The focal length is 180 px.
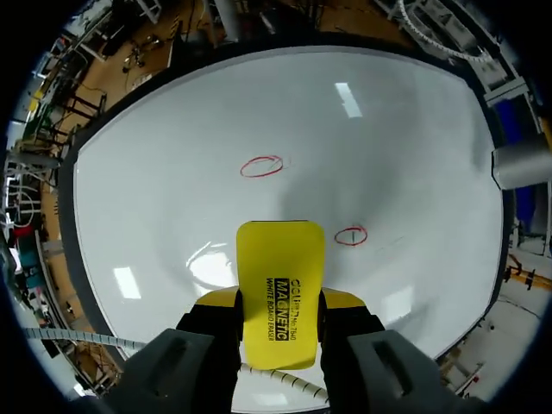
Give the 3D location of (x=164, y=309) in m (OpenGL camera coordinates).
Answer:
(-0.151, -0.127, -0.175)

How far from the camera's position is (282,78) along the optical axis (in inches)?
6.56

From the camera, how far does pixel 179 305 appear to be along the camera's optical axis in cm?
17.5

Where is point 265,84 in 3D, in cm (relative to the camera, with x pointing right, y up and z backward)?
(-1.7, 14.0, -16.7)

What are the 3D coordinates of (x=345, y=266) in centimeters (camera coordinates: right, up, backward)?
(6.6, -5.7, -17.2)

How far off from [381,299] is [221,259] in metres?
0.188

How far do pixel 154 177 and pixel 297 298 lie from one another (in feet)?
0.638

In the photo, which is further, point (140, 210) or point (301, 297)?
point (140, 210)

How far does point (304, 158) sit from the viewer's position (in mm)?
169

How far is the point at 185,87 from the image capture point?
0.550ft

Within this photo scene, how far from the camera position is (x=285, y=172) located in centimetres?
17.0

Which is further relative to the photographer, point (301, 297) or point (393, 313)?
point (393, 313)

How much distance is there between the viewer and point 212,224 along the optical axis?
0.172 metres

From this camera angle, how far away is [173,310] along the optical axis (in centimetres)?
17.5

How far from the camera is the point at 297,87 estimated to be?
16.7 centimetres

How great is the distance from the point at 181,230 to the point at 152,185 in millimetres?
66

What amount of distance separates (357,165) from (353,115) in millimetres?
58

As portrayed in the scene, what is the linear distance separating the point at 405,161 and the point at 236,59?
240 millimetres

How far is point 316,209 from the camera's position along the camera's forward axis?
0.170 m

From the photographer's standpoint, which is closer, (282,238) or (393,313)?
(282,238)

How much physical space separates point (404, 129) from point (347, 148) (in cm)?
8.9
